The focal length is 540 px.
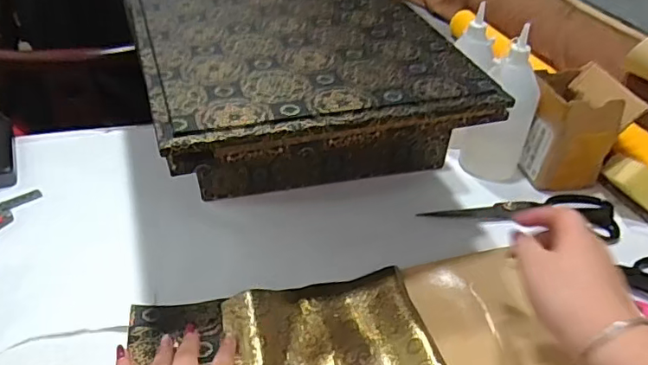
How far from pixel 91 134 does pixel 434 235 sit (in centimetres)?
49.6

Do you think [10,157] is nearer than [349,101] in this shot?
No

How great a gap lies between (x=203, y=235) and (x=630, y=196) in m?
0.53

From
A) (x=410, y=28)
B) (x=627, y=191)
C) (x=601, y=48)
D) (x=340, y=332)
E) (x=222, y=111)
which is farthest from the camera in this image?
(x=601, y=48)

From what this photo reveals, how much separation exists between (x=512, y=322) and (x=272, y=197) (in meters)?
0.31

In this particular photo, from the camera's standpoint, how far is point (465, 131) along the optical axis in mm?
759

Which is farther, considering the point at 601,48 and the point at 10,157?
the point at 601,48

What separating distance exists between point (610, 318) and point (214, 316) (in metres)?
0.34

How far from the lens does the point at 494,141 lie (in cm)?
74.6

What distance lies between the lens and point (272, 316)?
0.52m

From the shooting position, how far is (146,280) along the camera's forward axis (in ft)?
1.81

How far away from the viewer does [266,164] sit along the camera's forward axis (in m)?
0.67

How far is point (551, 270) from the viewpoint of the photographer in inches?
16.71

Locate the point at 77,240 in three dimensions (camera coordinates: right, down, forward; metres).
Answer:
(-0.274, 0.064, 0.587)

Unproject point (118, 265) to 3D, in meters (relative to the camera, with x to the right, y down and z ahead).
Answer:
(-0.218, 0.088, 0.564)

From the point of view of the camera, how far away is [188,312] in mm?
530

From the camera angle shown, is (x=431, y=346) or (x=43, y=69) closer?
(x=431, y=346)

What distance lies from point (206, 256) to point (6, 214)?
0.812 ft

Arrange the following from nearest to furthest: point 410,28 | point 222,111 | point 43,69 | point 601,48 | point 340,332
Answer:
point 222,111 → point 340,332 → point 410,28 → point 601,48 → point 43,69

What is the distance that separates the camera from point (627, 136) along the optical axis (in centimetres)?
75.1

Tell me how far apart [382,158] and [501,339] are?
0.29 m

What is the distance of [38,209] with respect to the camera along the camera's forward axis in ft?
2.07

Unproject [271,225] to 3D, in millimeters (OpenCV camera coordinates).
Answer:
(-63, 51, 643)
